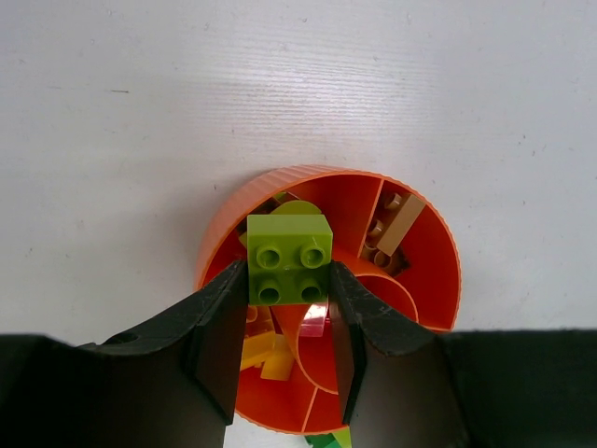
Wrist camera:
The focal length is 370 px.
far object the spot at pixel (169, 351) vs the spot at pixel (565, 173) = The spot at pixel (565, 173)
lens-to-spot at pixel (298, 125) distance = 10.2 inches
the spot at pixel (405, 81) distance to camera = 10.7 inches
